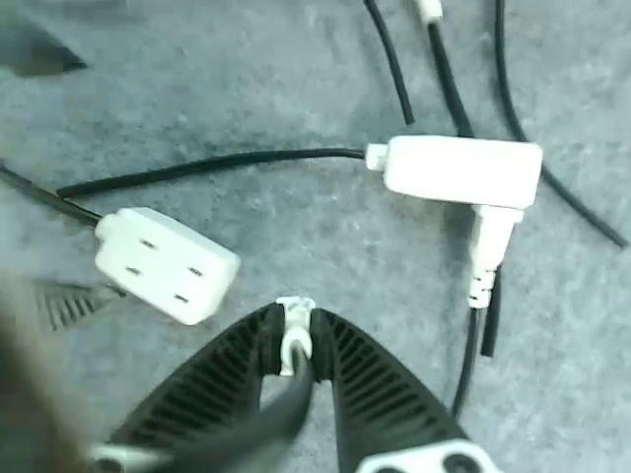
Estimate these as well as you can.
**Question:** Width across the white plug at pixel (175, 270), please. [centimetres]
**Answer:** 3.2cm.

